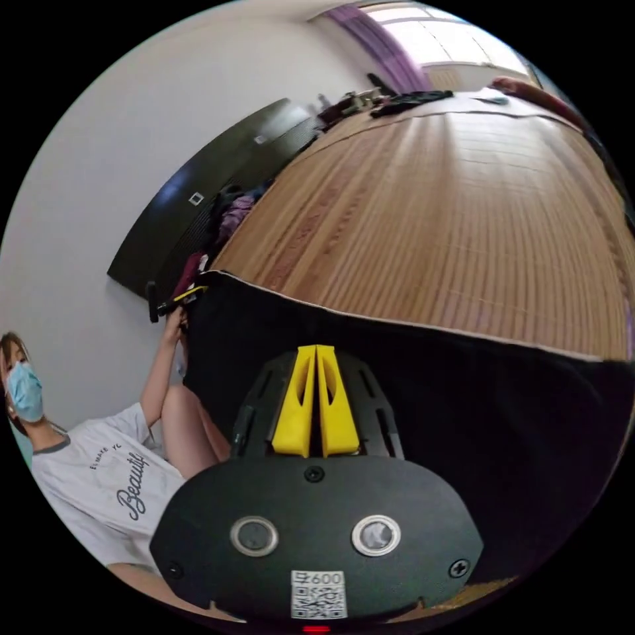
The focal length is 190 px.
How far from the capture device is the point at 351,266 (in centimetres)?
28.9

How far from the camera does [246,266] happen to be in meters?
0.59

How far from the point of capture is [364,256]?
0.28 meters

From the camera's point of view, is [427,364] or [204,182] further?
[204,182]

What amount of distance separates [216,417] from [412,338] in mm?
375

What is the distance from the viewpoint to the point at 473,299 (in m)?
0.16

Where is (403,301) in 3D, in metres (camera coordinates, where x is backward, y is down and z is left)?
(-0.212, -0.030, -0.110)

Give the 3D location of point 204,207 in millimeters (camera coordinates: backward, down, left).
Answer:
(-1180, -958, 889)

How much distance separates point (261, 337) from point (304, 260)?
17.8 centimetres

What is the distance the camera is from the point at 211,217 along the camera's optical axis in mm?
1042

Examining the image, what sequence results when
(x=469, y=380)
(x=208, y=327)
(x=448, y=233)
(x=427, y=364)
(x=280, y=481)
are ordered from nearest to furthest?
(x=280, y=481), (x=469, y=380), (x=427, y=364), (x=448, y=233), (x=208, y=327)

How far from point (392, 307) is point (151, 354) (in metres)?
1.94

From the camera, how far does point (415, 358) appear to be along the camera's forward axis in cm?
16.3

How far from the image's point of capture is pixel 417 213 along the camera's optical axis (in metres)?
0.25

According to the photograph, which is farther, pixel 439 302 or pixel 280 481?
pixel 439 302

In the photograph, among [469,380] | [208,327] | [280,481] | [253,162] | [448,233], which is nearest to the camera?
[280,481]

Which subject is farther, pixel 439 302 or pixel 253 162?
pixel 253 162

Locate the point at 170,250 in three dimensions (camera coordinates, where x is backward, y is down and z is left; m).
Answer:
(-1.136, -0.588, 1.115)

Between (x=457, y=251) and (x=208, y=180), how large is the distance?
178.8 centimetres

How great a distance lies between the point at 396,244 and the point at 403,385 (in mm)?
204

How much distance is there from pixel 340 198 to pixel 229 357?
469 mm

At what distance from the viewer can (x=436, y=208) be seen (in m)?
0.23

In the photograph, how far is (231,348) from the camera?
0.40 metres
